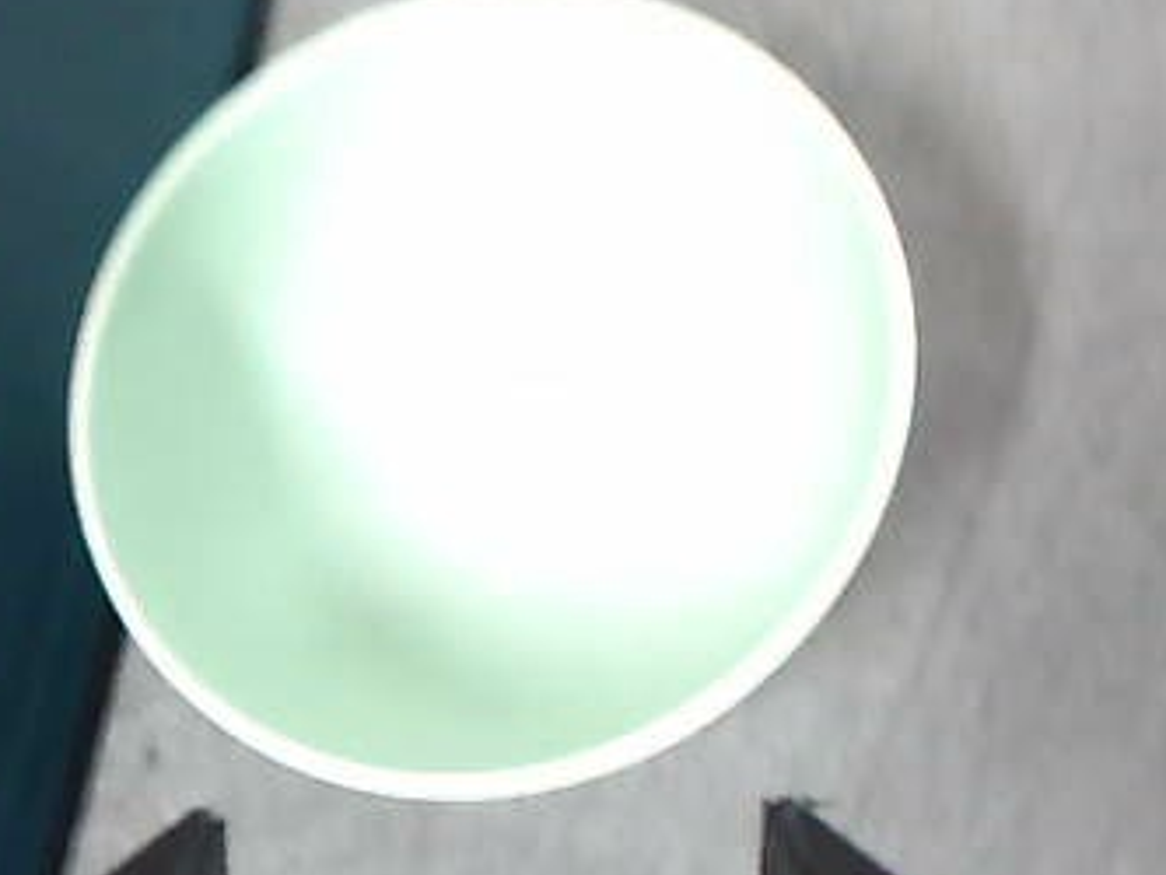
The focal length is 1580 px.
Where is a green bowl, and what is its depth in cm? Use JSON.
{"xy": [498, 344], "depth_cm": 30.8}
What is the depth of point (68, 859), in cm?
30.0
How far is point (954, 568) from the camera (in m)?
0.274
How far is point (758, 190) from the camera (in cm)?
27.4
